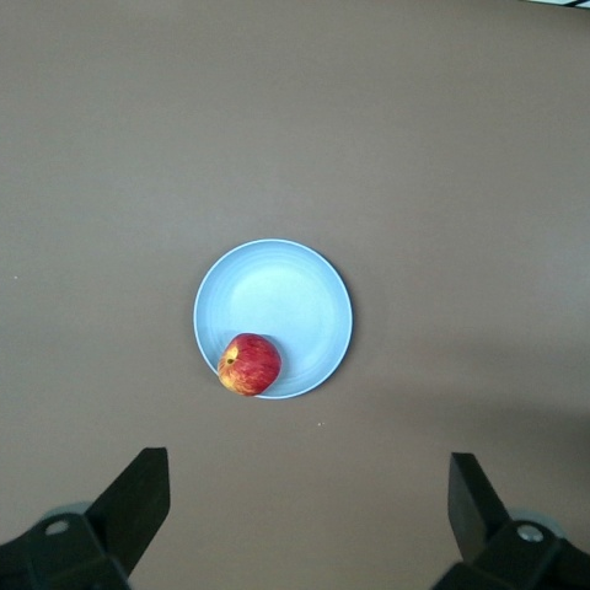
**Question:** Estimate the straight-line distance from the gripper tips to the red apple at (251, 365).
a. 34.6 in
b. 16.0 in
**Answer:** b

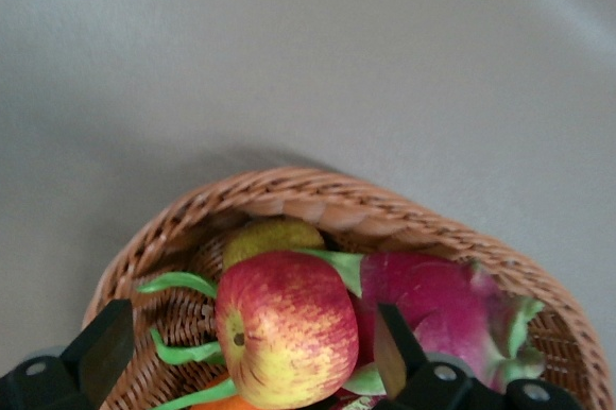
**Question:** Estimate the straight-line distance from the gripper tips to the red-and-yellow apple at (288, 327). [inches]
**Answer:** 0.6 in

